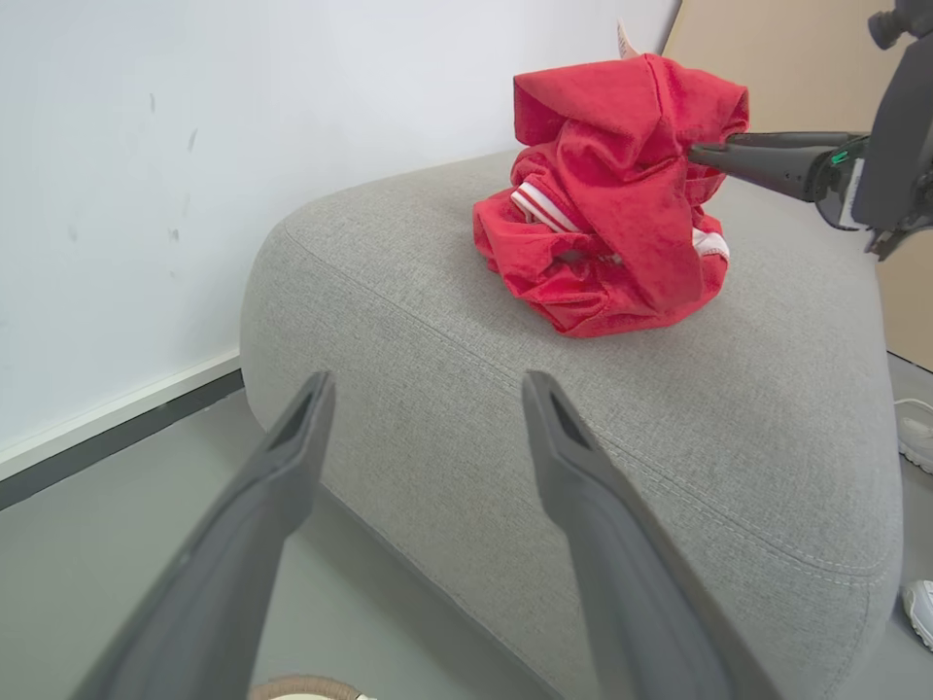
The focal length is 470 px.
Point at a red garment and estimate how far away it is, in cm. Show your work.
Pixel: (594, 244)
Opposite edges: (586, 336), (626, 60)
Apparent size = √((626 - 586)² + (336 - 60)²) = 279 px
True size ≈ 18.6 cm
Depth = focal length · true size / apparent size = 470 · 18.6 / 279 = 31.3 cm
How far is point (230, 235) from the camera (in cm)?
52.6
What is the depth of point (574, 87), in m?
0.317
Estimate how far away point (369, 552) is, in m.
0.526
